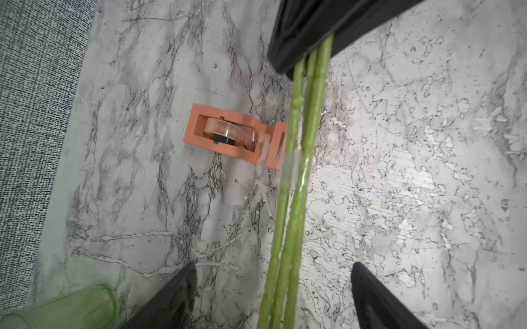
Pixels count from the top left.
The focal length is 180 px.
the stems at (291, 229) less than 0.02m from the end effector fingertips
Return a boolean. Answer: False
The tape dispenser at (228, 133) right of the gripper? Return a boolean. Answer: False
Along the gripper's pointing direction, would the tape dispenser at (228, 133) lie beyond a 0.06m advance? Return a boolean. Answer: True
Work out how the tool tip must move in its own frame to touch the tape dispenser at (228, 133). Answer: Left: 0.041m; up: 0.034m; forward: 0.116m
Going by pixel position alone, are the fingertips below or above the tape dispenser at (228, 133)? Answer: Below
